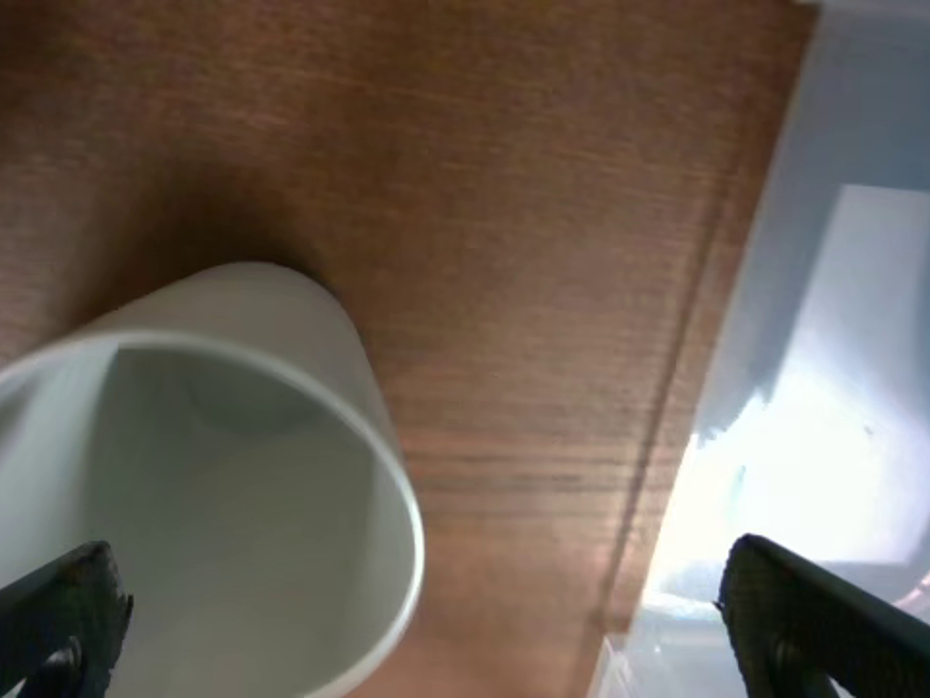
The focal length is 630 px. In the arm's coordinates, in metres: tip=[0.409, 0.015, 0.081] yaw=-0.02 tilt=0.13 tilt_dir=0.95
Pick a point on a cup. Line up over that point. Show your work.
Cup: pixel (181, 437)
Spot straight below the gripper: (419, 535)
Gap right in the image ≈ -0.061 m
Gap up in the image ≈ -0.016 m (measured in the arm's xy plane; from this camera angle, the point appears above the landing spot)
Image right, in the arm's axes = (cos(yaw), sin(yaw)) = (cos(-0.02), sin(-0.02)) = (1.000, -0.020)
Image up, in the arm's axes = (-sin(yaw), cos(yaw)) = (0.020, 1.000)
Move = gap right × image right + gap up × image up = -0.061 × (1.000, -0.020) + (-0.016) × (0.020, 1.000) = (-0.061, -0.015) m
New position = tip + move = (0.409, 0.015) + (-0.061, -0.015) = (0.348, 0.000) m
Distance to move = √((-0.061)² + (-0.015)²) = 0.063 m
Lined up to begin with (within 0.02 m)? 0.063 ≥ 0.02, so no
